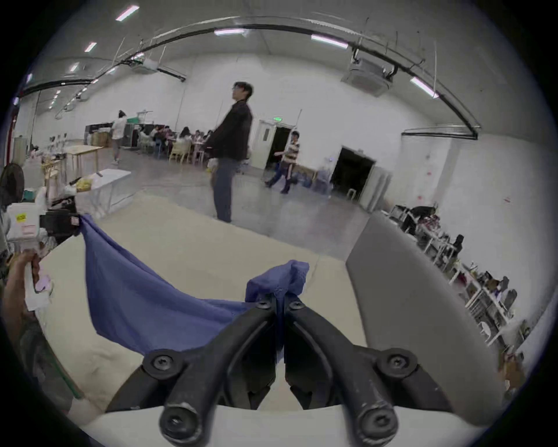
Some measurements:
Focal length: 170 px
> distance from the spot at pixel x=241, y=199 to the spot at pixel x=406, y=232 (meters)?
4.14
> distance from the spot at pixel x=366, y=151 to the spot at pixel x=374, y=256 (meters)?
6.51
> distance from the spot at pixel x=398, y=111 to the spot at pixel x=333, y=153 (meters)?
3.66
> what depth is the spot at pixel x=398, y=111 at
Measure in meters.
4.71
